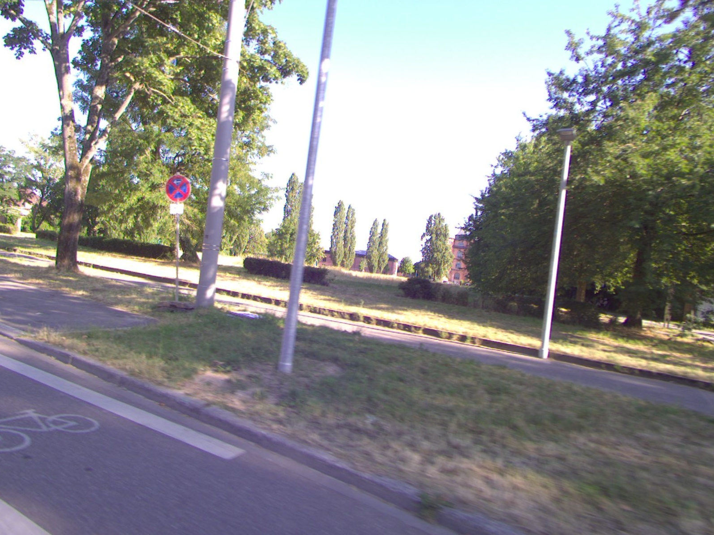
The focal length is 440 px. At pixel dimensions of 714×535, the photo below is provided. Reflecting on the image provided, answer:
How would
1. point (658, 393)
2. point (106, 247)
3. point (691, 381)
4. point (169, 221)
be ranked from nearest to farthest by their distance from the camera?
point (658, 393), point (691, 381), point (169, 221), point (106, 247)

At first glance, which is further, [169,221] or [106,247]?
[106,247]

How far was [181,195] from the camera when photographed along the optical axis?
375 inches

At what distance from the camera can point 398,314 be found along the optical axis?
12855 mm

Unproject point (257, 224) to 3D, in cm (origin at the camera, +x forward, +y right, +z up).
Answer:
(2718, -622, 259)

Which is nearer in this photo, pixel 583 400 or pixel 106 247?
pixel 583 400

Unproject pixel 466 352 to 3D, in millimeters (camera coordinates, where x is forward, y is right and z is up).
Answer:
(9400, 2285, -1729)

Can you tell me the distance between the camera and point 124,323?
8.31m

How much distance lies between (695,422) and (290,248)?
57561 mm

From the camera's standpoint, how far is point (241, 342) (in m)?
6.80

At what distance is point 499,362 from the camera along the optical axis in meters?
8.61

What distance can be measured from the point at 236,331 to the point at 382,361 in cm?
283

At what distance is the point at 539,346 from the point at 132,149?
19.5 meters

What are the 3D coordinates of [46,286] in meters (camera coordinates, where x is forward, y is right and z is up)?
(11.76, -8.66, -0.52)

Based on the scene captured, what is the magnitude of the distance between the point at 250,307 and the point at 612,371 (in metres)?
8.79

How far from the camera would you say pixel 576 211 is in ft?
49.8

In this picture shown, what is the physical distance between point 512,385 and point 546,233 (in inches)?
511

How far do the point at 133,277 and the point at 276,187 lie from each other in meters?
11.7

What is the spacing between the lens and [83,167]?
46.6 feet

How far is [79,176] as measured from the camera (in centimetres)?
1399

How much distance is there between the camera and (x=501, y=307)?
17.0 m

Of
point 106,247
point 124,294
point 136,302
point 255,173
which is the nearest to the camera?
point 136,302

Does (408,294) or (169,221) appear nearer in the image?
(408,294)
